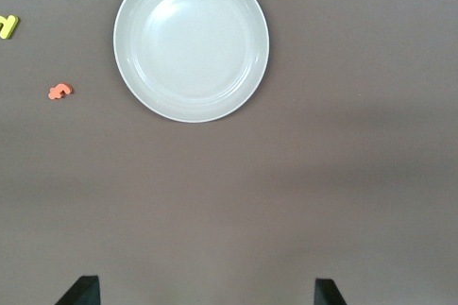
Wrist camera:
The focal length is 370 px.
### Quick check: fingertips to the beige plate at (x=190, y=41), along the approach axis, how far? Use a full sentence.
Along where the gripper points, the separation between its tips and the beige plate at (x=190, y=41) is 0.342 meters.

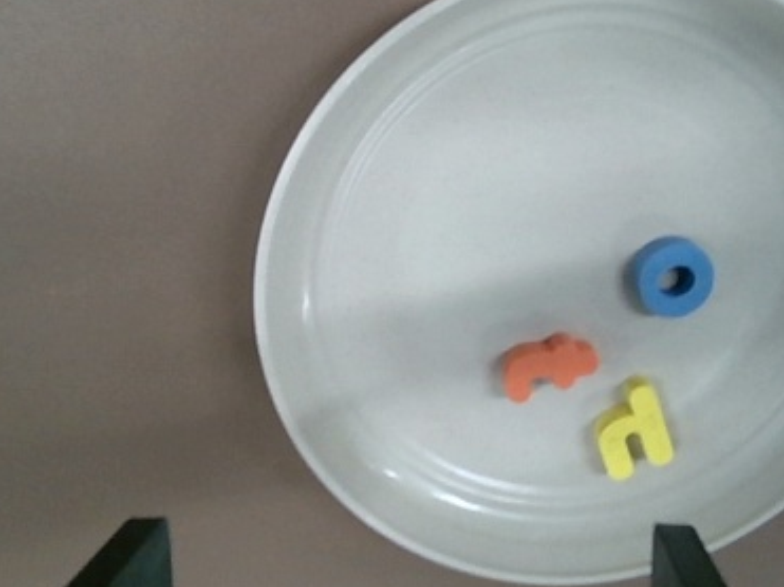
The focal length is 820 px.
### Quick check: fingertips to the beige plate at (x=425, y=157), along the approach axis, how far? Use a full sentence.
Along where the gripper points, the separation between its tips and the beige plate at (x=425, y=157) is 0.084 meters.

